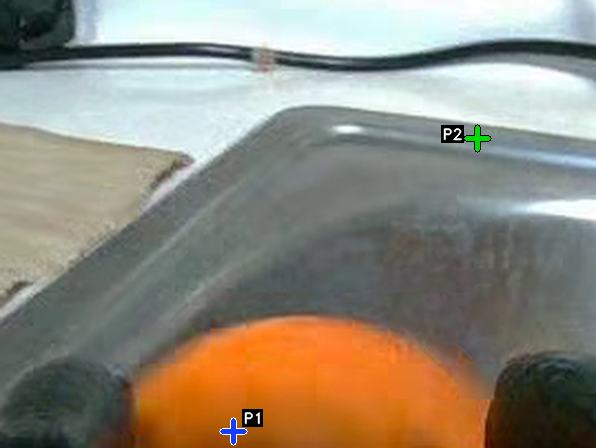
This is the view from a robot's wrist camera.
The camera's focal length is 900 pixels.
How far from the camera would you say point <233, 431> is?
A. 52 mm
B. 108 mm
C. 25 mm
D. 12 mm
B
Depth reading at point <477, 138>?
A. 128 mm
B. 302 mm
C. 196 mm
B
